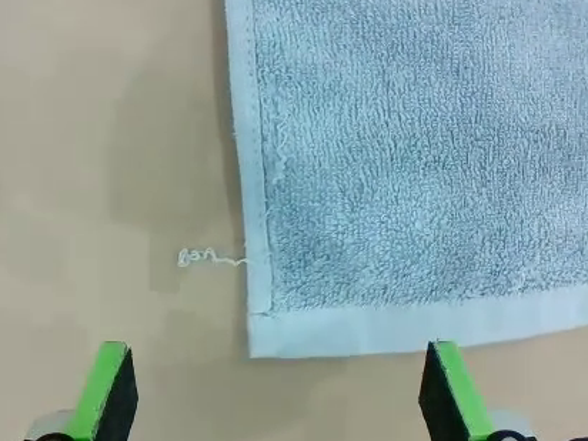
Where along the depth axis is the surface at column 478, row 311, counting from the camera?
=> About 181 millimetres from the camera.
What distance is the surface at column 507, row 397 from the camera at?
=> About 194 millimetres from the camera.
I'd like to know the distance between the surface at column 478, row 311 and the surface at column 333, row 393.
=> 62 millimetres or so.
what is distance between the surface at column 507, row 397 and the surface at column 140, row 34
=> They're about 193 millimetres apart.
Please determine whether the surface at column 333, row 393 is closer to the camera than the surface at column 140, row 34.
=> No.
